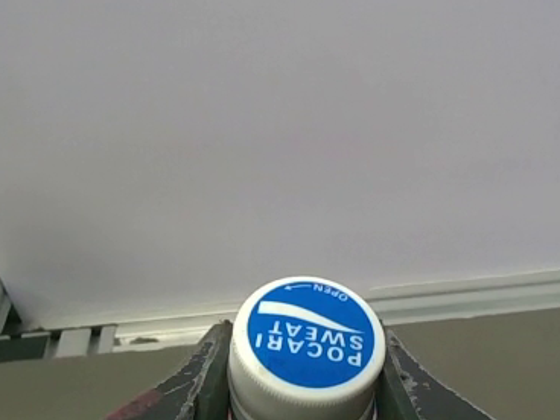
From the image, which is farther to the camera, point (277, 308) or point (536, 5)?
point (536, 5)

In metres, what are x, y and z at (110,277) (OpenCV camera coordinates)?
(-0.131, 0.053, 0.471)

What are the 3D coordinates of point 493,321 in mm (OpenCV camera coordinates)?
(149, 78, 401)

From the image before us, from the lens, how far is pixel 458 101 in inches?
15.22

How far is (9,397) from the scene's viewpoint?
0.384m

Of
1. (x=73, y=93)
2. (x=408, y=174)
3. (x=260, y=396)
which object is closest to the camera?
(x=260, y=396)

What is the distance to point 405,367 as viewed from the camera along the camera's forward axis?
0.111 metres

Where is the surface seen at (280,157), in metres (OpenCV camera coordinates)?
(0.001, -0.035, 0.408)

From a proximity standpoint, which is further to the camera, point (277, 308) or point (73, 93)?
point (73, 93)

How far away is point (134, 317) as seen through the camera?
0.469 metres

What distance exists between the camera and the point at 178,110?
383 mm

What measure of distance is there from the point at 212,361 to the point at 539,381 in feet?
1.032

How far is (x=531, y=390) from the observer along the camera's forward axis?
1.171ft

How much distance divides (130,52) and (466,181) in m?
0.242

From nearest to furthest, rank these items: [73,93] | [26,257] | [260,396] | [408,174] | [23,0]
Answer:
[260,396] < [23,0] < [73,93] < [408,174] < [26,257]

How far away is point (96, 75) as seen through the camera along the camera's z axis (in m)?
0.366

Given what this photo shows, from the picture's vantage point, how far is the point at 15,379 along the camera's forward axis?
394 millimetres

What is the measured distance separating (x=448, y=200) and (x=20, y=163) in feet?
0.971

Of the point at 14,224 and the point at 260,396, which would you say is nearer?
the point at 260,396

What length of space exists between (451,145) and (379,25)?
10.2 centimetres

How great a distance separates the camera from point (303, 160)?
16.16 inches

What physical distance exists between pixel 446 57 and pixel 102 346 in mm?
306

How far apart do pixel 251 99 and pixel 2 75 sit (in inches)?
5.70
